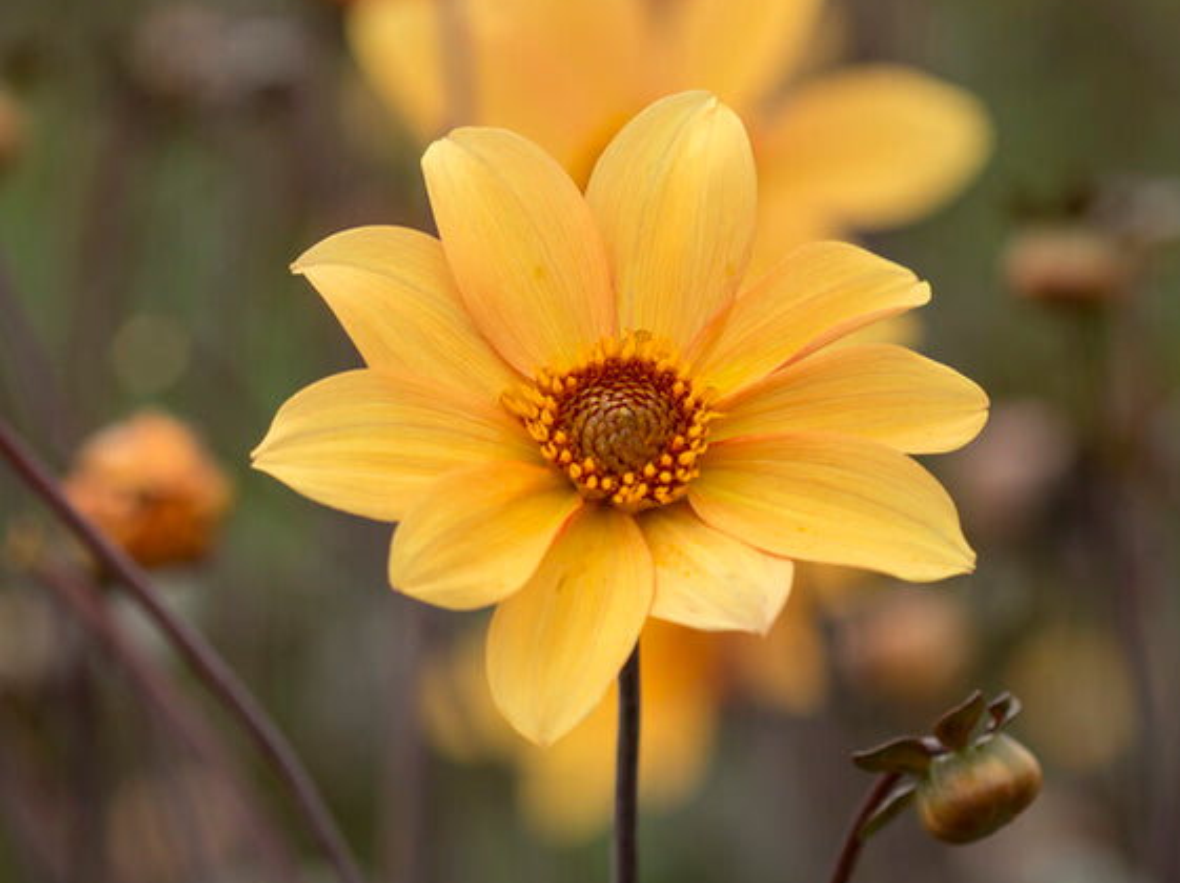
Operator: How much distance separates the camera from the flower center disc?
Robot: 30.5 centimetres.
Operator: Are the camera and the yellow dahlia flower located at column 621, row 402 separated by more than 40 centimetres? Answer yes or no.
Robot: No.
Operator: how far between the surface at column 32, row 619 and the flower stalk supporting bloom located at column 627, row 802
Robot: 18.3 centimetres.
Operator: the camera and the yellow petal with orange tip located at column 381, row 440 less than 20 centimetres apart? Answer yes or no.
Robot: No.
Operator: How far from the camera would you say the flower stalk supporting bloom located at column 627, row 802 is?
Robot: 28.5 centimetres.
